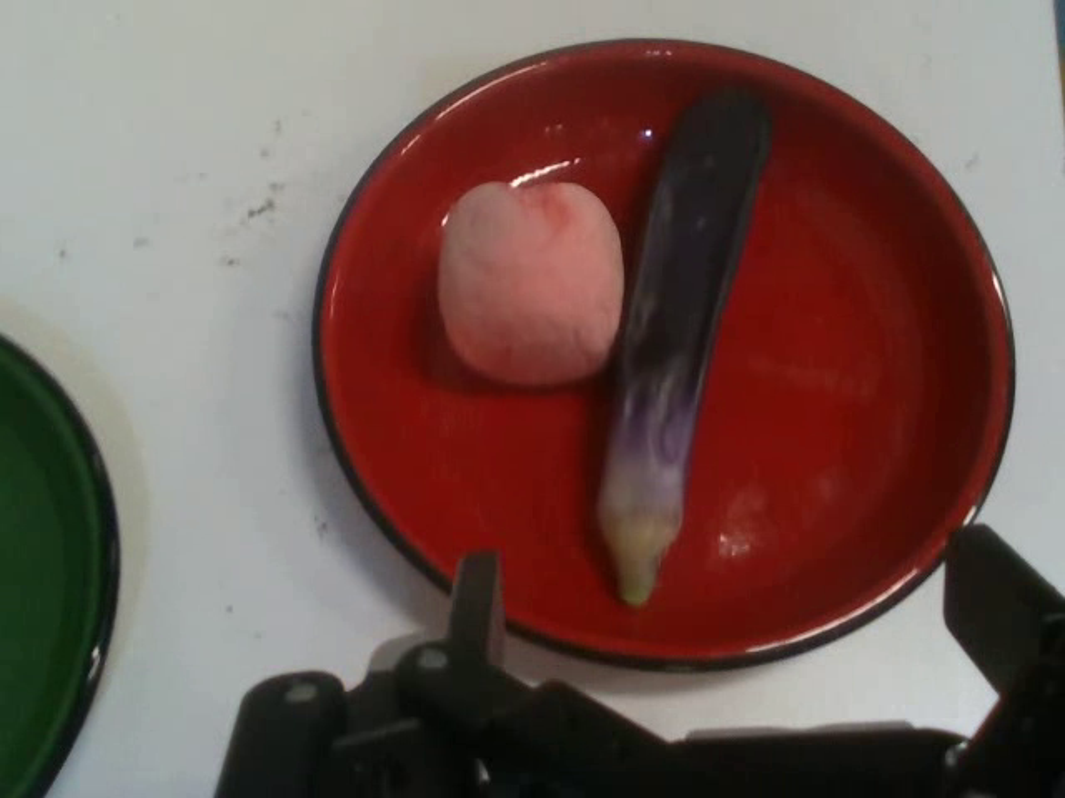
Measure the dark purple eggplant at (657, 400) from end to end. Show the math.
Physical size ≈ 18.7 cm
Opposite edges: (617, 571), (730, 91)
Size in pixels = √((730 − 617)² + (571 − 91)²) = 493 px
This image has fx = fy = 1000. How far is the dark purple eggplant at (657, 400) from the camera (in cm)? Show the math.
Depth = focal length × physical size / size in pixels = 1000 × 18.7 / 493 = 37.9 cm
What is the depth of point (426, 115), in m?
0.383
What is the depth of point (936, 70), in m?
0.442
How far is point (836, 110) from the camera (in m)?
0.389
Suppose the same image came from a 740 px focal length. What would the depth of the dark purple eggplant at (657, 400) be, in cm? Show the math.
Depth = focal length × physical size / size in pixels = 740 × 18.7 / 493 = 28.1 cm
